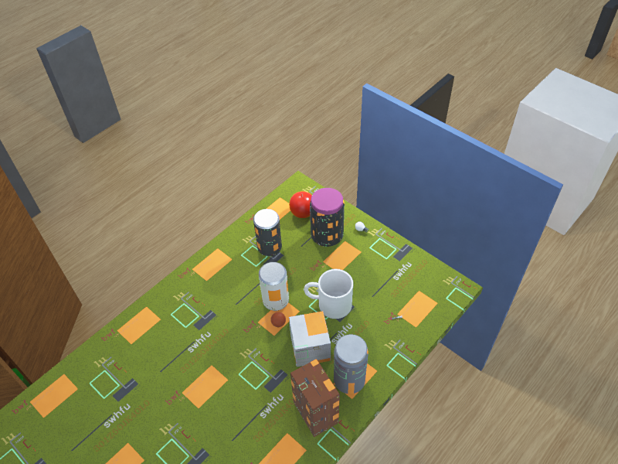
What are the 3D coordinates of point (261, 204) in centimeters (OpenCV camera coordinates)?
(-13.6, -7.8, 173.3)

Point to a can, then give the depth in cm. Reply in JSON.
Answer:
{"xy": [267, 232], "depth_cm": 153.4}

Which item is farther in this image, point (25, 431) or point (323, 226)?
point (323, 226)

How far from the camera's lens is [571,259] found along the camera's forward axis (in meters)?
2.74

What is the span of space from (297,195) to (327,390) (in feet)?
2.02

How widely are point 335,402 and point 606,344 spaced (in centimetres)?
169.3

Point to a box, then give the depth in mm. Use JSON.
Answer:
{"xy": [315, 397], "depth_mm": 1206}

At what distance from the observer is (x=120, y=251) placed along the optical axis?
282.9 cm

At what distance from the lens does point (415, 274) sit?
5.142 feet

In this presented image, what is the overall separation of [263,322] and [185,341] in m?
0.19

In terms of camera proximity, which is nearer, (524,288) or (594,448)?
(594,448)

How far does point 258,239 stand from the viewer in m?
1.57

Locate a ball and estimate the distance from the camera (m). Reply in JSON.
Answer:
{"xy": [278, 319], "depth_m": 1.454}

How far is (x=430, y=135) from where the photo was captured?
179.6cm

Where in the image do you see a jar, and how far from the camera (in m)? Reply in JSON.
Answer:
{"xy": [350, 363], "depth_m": 1.254}

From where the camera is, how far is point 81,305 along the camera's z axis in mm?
2640

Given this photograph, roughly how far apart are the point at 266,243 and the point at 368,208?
768 mm

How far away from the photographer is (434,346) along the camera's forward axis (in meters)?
1.45

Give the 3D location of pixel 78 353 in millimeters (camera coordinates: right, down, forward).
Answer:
(-550, 290, 1449)

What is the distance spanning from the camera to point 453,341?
2.42 metres
